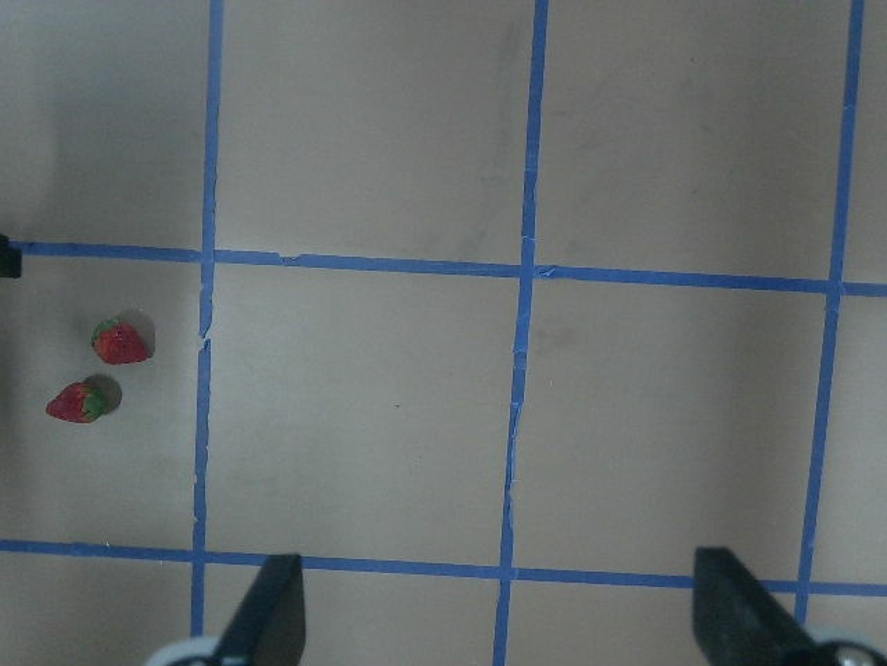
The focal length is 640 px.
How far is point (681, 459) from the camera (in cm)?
49.9
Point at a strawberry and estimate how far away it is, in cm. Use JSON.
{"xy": [118, 346], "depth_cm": 47.1}
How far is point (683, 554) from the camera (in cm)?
50.5
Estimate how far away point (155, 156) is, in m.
0.483
